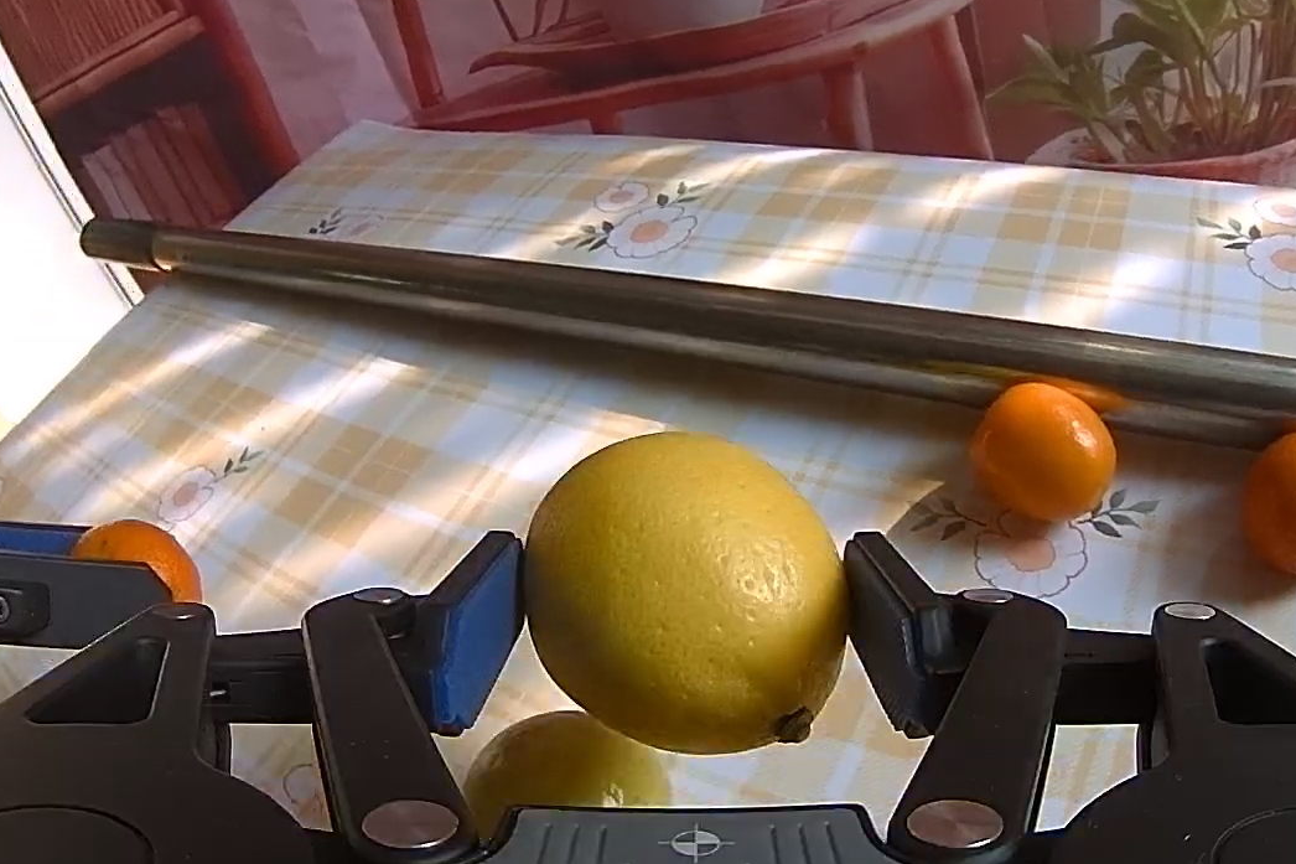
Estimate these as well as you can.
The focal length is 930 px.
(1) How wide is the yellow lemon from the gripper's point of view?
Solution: Roughly 42mm.
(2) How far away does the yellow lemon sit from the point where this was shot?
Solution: Roughly 106mm.
